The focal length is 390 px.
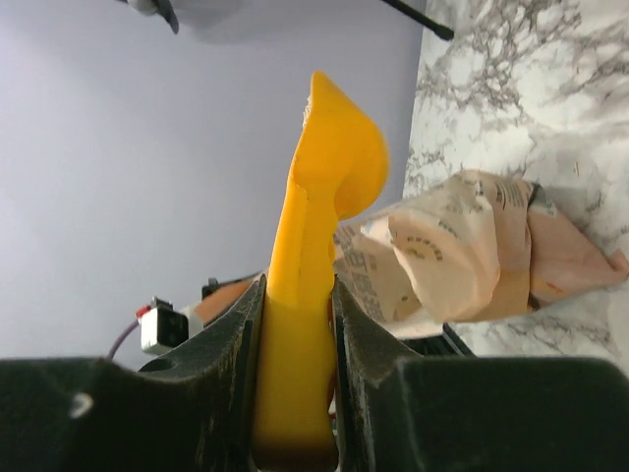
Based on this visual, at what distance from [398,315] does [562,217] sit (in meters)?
0.155

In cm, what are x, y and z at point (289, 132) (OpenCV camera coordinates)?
(-5.6, -21.3, 77.7)

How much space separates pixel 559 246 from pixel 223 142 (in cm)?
64.3

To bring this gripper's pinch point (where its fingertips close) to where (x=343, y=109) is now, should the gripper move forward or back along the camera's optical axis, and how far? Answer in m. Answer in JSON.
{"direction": "forward", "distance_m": 0.034}

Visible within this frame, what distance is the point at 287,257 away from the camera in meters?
0.134

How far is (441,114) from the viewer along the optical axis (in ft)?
1.988

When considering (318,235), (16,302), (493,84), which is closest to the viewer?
(318,235)

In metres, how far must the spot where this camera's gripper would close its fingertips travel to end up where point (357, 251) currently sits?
0.197

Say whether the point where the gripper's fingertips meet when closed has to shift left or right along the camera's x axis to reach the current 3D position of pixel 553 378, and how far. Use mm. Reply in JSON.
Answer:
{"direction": "right", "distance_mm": 26}

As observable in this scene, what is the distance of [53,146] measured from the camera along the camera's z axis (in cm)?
75.8

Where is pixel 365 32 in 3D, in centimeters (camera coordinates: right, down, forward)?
(9.2, -39.5, 73.8)

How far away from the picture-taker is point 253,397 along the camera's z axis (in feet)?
0.326

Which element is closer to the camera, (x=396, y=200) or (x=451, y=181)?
(x=451, y=181)

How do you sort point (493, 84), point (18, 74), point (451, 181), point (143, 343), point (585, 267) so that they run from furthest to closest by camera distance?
point (18, 74) → point (493, 84) → point (143, 343) → point (451, 181) → point (585, 267)

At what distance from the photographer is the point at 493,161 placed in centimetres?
44.6

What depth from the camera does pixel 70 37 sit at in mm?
711

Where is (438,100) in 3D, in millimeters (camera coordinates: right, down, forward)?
(197, -223, 623)

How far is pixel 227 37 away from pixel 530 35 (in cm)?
54.6

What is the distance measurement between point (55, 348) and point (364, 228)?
2.881 feet

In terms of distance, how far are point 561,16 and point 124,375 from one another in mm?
443

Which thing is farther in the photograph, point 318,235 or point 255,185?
point 255,185

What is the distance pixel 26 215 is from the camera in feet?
2.593

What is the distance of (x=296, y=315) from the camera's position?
0.386ft

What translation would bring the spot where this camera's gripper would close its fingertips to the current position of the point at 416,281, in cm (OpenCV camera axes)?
(7.4, 1.0, 11.6)

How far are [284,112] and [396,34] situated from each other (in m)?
0.262

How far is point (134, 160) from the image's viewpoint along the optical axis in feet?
2.539

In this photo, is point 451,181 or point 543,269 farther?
point 451,181
